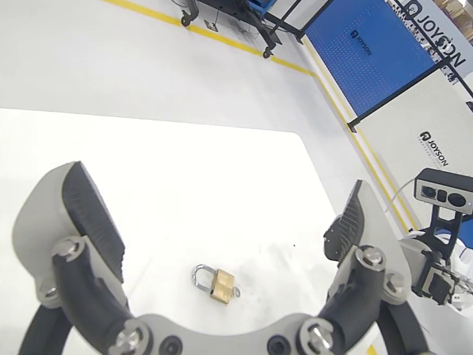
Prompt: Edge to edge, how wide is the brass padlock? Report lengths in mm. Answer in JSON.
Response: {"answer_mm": 43}

